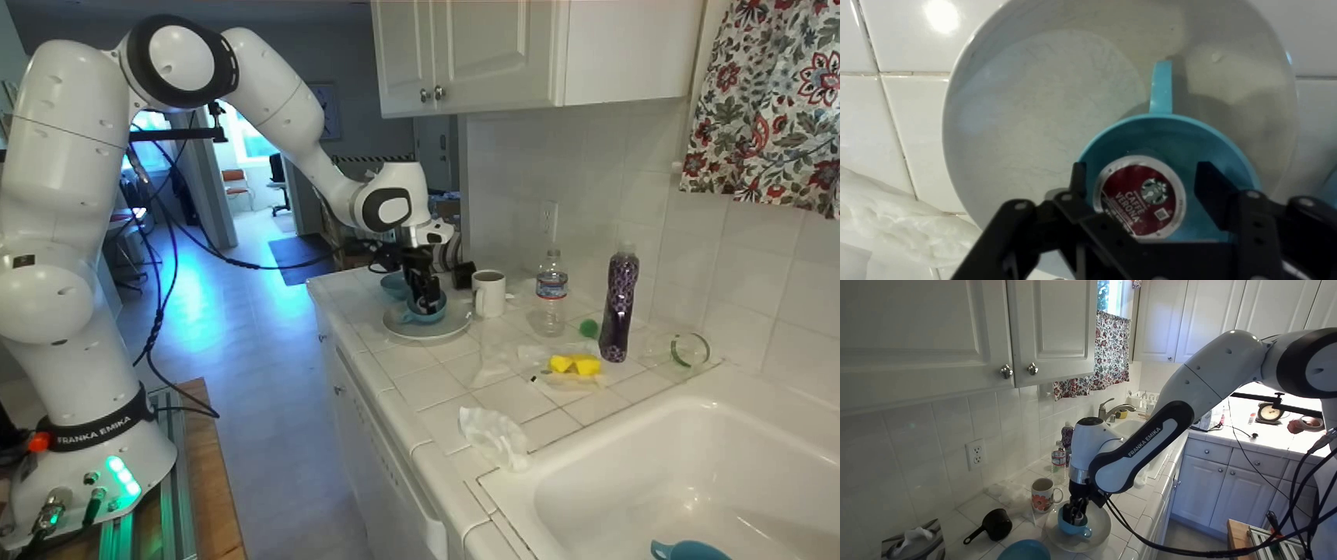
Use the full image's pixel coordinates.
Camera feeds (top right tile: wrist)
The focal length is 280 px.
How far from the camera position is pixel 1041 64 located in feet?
0.557

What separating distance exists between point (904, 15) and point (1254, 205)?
0.683ft

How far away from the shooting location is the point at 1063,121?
0.191 m

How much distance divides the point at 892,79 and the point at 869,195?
95 mm

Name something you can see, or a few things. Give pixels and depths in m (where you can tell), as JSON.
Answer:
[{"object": "white plate", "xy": [1034, 116], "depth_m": 0.187}, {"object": "light-blue cup", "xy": [1177, 133]}, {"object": "white container", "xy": [1141, 194], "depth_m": 0.153}]

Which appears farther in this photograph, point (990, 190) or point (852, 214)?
point (852, 214)

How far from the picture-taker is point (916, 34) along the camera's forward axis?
173 mm

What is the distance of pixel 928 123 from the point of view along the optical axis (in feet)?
0.647

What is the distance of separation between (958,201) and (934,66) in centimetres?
10.7

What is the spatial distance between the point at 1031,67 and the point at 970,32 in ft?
0.142

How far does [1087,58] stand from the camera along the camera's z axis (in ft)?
0.564

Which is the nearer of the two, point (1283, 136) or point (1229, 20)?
point (1229, 20)

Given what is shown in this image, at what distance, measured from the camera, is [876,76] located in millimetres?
183

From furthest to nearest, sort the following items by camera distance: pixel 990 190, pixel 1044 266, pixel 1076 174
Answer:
1. pixel 1044 266
2. pixel 990 190
3. pixel 1076 174

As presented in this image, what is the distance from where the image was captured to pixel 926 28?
0.171 meters

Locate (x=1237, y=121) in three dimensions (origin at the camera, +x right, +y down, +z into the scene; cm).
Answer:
(9.7, -1.3, 18.8)

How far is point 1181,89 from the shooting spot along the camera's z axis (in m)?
0.183

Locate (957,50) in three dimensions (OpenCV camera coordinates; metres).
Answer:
(-0.082, -0.057, 0.177)
